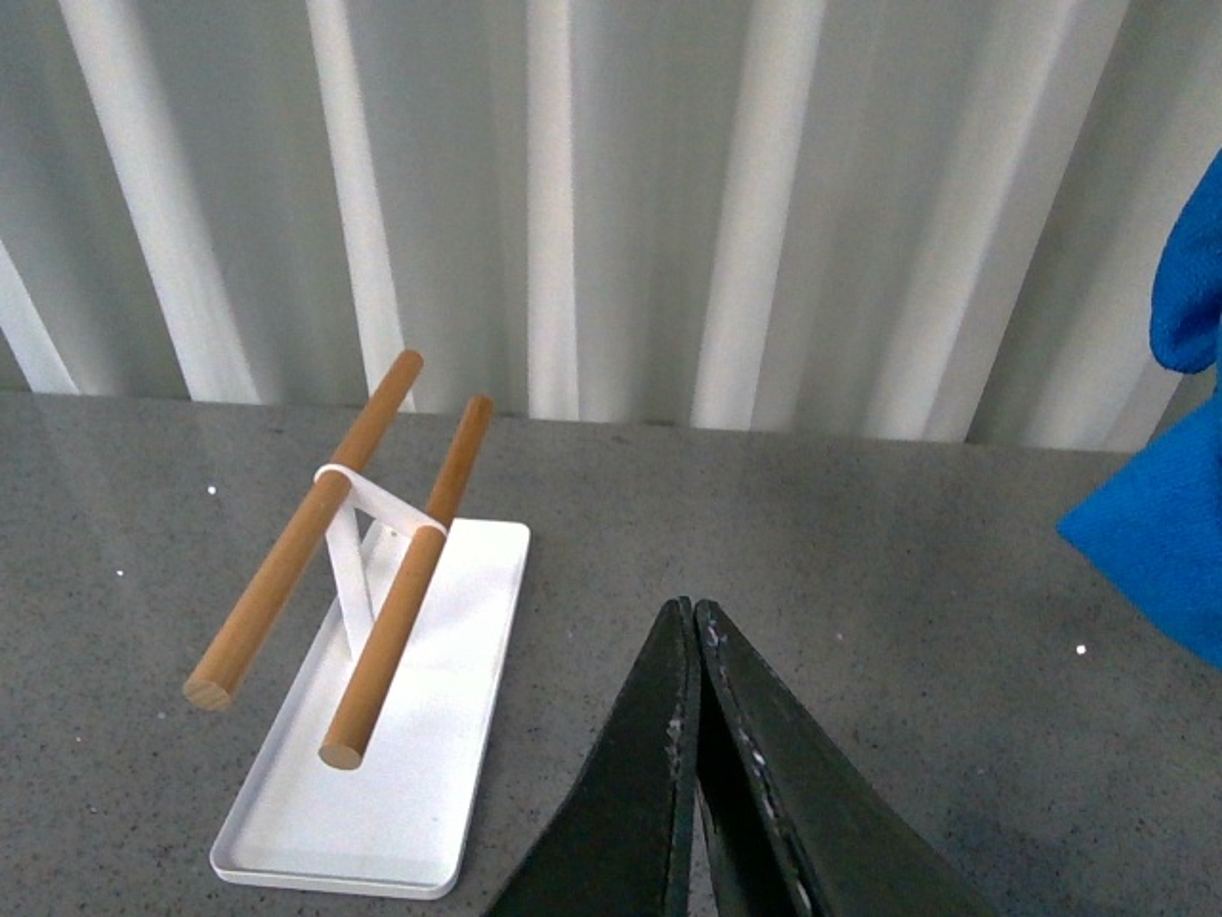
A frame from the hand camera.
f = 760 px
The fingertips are 267 millimeters off the table.
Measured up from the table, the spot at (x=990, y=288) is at 145 millimeters.
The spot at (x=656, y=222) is 173 millimeters above the table.
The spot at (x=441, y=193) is 189 millimeters above the table.
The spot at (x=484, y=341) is 56 millimeters above the table.
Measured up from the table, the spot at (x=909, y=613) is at 0 millimeters.
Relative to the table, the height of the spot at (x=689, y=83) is 273 millimeters.
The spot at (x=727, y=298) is 122 millimeters above the table.
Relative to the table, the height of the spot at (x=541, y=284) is 124 millimeters.
